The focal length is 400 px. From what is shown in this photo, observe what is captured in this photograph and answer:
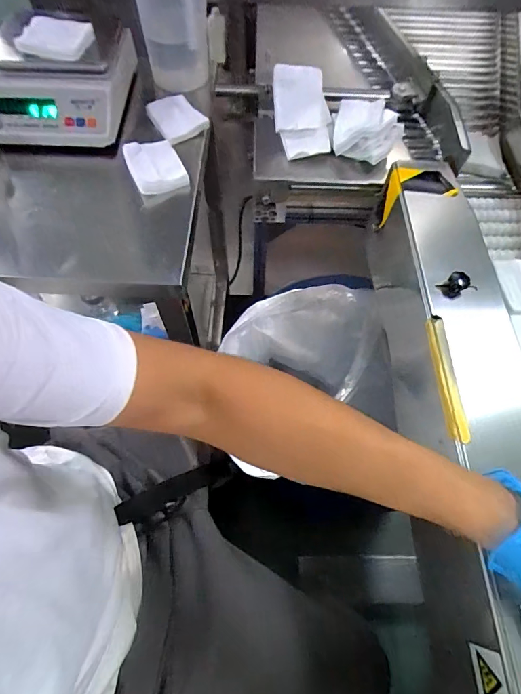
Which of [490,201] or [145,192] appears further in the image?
[490,201]

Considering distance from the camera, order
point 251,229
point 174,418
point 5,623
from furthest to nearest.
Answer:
point 251,229, point 174,418, point 5,623

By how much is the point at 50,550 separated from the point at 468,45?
3.832 feet

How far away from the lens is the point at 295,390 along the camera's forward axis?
1.093 feet

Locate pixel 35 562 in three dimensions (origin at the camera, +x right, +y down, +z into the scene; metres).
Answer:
(-0.158, 0.152, 0.281)

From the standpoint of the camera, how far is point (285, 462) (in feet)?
1.104

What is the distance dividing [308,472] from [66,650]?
0.770 feet

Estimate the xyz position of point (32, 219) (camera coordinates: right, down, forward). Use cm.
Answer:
(-31.7, -17.7, 55.6)

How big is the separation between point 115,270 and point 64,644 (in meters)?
0.384

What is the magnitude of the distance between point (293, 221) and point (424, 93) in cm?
45.7

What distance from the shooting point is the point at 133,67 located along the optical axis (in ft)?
2.231

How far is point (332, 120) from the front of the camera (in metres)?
0.631

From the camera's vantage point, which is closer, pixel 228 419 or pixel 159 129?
pixel 228 419

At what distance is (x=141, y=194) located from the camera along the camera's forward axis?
0.546 meters

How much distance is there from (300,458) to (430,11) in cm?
89.2

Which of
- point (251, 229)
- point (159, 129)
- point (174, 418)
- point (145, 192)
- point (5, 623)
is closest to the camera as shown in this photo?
point (5, 623)

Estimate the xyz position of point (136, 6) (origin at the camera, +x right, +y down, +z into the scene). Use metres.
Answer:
(-0.171, -0.470, 0.551)

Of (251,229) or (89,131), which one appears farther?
(251,229)

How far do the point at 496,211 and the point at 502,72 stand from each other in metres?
0.384

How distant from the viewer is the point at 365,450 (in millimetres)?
300

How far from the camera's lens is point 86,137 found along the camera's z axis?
21.50 inches

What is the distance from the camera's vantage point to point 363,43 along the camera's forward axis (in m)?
0.828

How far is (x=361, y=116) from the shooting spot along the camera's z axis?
2.037 ft
